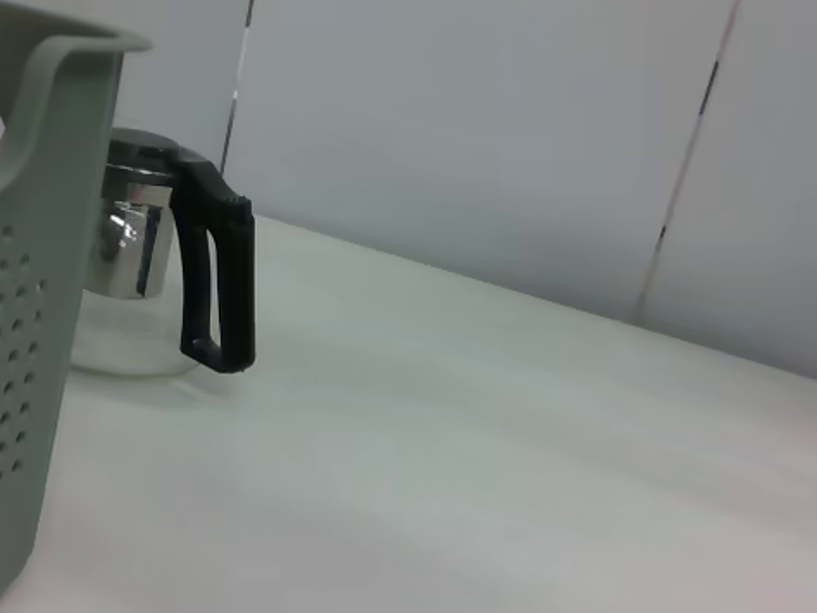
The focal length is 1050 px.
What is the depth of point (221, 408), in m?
0.55
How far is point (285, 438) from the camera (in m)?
0.53
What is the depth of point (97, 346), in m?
0.56
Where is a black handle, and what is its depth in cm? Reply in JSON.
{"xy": [205, 207], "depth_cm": 51.9}
